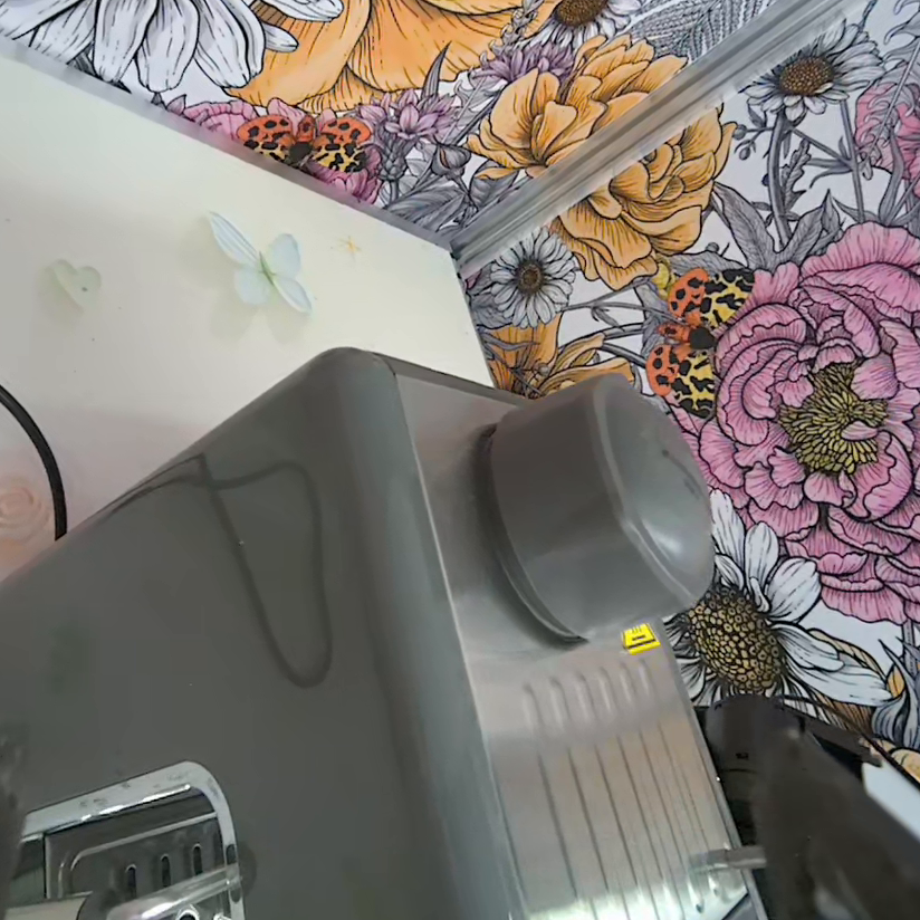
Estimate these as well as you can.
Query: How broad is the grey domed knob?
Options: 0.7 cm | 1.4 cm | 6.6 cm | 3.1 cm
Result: 6.6 cm
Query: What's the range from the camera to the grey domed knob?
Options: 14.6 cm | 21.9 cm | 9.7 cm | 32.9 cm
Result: 21.9 cm
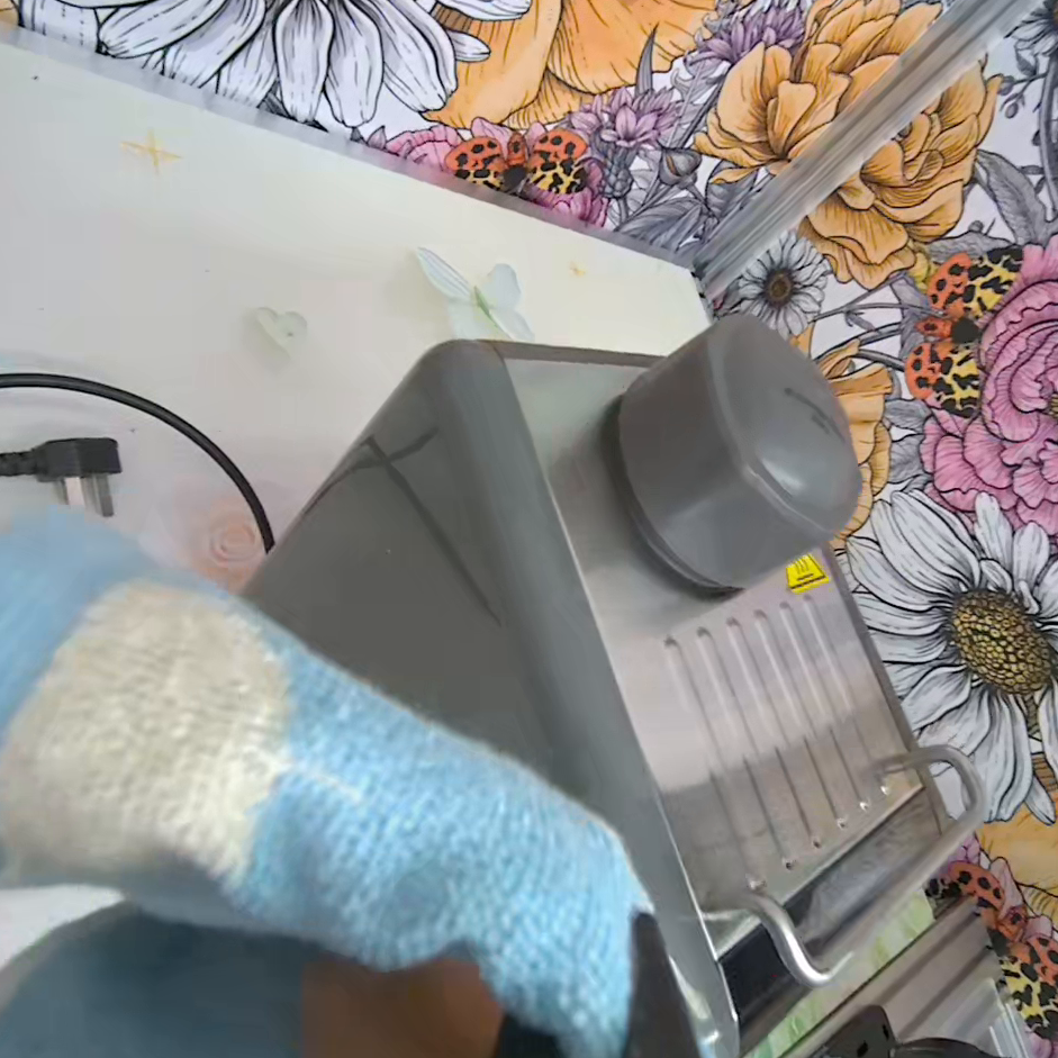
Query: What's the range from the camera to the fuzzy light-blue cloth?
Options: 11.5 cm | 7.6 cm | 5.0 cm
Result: 7.6 cm
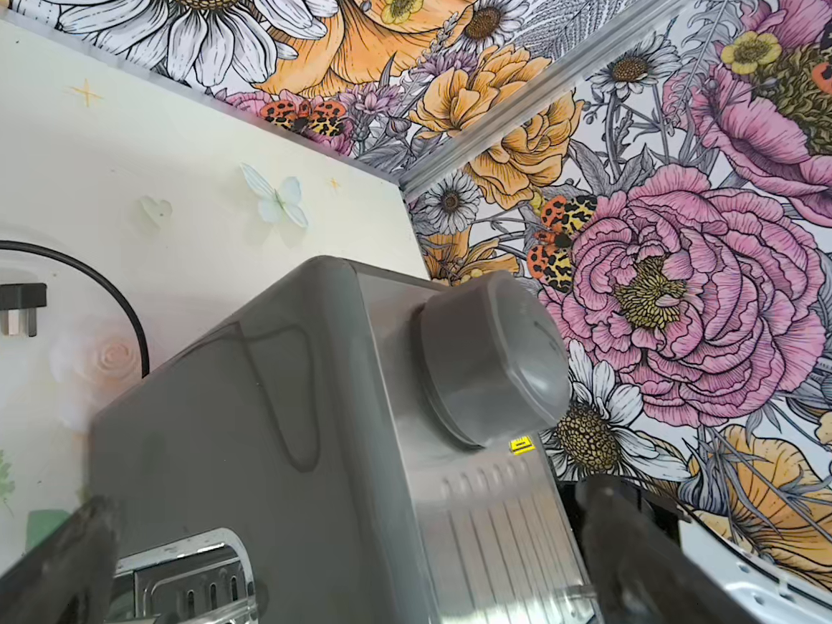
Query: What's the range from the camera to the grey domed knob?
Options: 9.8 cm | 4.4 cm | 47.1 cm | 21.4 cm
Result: 21.4 cm
